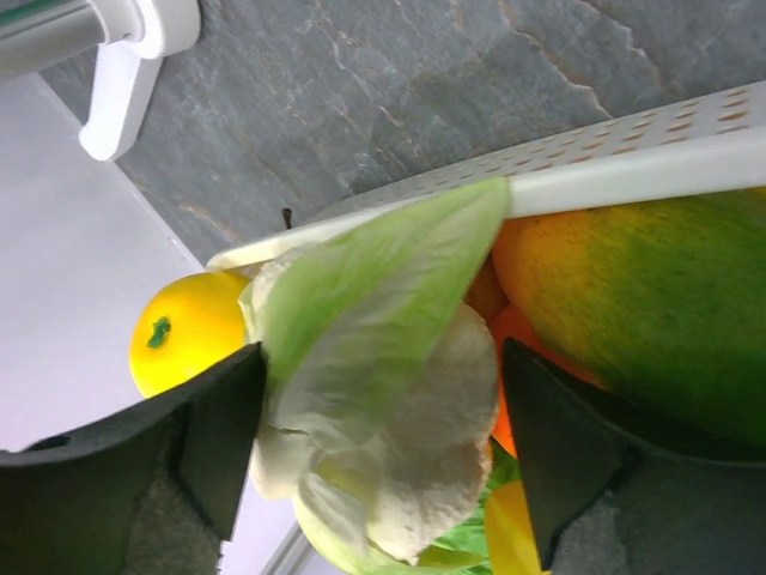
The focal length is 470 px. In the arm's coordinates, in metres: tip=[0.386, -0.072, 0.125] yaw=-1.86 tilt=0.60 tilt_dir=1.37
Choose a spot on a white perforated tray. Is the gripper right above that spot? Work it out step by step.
White perforated tray: at (700, 144)
Going straight down, the gripper lands at: (384, 348)
Error right in the image ≈ 0.049 m
Error up in the image ≈ 0.080 m
Image right, in the arm's axes = (cos(yaw), sin(yaw)) = (cos(-1.86), sin(-1.86)) = (-0.285, -0.958)
Image up, in the arm's axes = (-sin(yaw), cos(yaw)) = (0.958, -0.285)
Move = error right · image right + error up · image up = 0.049 · (-0.285, -0.958) + 0.080 · (0.958, -0.285) = (0.063, -0.070) m
Goal = tip + move = (0.386, -0.072) + (0.063, -0.070) = (0.449, -0.142) m
Length of the move = √(0.063² + (-0.070)²) = 0.094 m
Lined up (within 0.02 m)? 0.094 ≥ 0.02, so no
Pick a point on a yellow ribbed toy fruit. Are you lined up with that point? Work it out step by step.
Yellow ribbed toy fruit: at (189, 326)
Going straight down, the gripper lands at: (384, 348)
Error right in the image ≈ -0.089 m
Error up in the image ≈ -0.039 m (measured parallel to the ground, though from here the point appears above the landing spot)
Image right, in the arm's axes = (cos(yaw), sin(yaw)) = (cos(-1.86), sin(-1.86)) = (-0.285, -0.958)
Image up, in the arm's axes = (-sin(yaw), cos(yaw)) = (0.958, -0.285)
Move = error right · image right + error up · image up = -0.089 · (-0.285, -0.958) + (-0.039) · (0.958, -0.285) = (-0.012, 0.096) m
Goal = tip + move = (0.386, -0.072) + (-0.012, 0.096) = (0.374, 0.024) m
Length of the move = √((-0.012)² + 0.096²) = 0.097 m
Lined up (within 0.02 m)? 0.097 ≥ 0.02, so no
